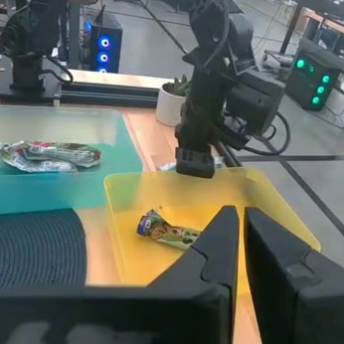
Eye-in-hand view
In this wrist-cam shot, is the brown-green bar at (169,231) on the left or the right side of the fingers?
Left.
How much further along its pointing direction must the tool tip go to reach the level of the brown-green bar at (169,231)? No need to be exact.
29 centimetres.
